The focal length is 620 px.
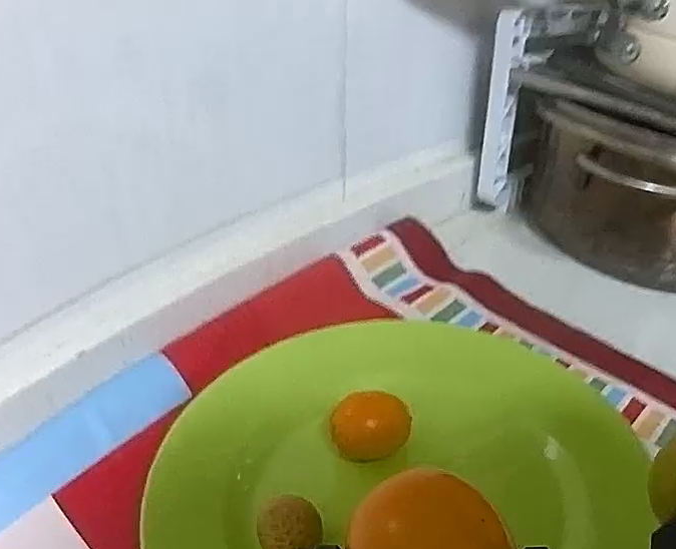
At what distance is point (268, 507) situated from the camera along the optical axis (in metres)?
0.220

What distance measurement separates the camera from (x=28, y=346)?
273mm

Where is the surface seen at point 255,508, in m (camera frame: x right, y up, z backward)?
(-0.036, -0.095, -0.241)

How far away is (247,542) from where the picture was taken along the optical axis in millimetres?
224

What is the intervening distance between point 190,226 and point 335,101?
0.116 meters

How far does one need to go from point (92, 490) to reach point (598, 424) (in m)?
0.238

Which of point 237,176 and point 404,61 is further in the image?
point 404,61

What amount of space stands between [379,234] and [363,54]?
11.7cm

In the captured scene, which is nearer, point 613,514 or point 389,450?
point 613,514

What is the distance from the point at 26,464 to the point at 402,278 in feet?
0.808

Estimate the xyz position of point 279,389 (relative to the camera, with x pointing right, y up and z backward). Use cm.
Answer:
(-2.9, -5.4, -29.2)

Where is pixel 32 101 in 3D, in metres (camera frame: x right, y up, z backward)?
(-0.132, 0.080, -0.238)

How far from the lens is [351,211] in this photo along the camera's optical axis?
0.392 m

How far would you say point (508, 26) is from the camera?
39.0 centimetres

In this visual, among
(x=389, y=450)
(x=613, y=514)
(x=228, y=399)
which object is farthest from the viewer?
(x=228, y=399)

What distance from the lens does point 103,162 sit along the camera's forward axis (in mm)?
276

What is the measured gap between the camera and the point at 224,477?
0.818 ft

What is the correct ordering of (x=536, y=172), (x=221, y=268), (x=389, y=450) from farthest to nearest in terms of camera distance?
(x=536, y=172) → (x=221, y=268) → (x=389, y=450)

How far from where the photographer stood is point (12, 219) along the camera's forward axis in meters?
0.250

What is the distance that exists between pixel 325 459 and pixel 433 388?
6.7cm

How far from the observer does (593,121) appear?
356 millimetres

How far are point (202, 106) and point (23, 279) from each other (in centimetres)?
12.0

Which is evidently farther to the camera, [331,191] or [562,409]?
[331,191]
